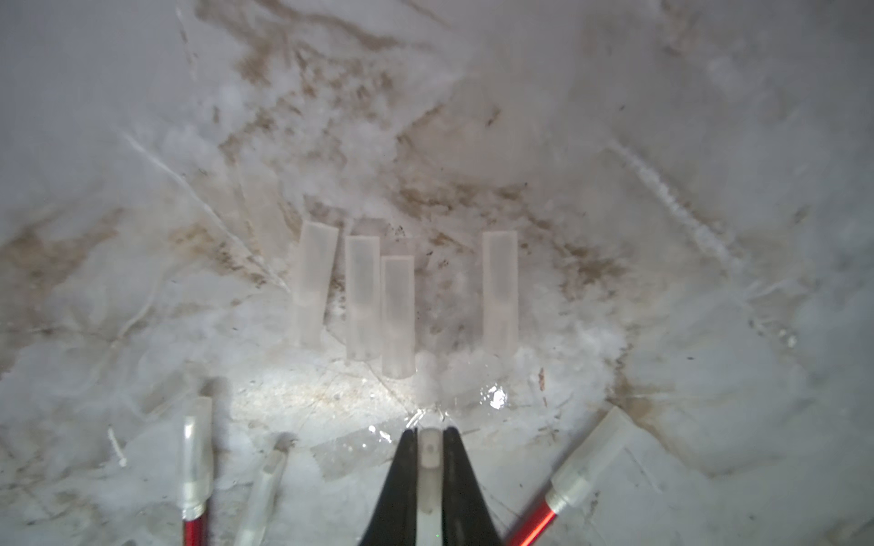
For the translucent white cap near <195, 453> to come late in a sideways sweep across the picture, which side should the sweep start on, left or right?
Right
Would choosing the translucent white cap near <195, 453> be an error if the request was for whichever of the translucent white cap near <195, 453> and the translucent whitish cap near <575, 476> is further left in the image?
No
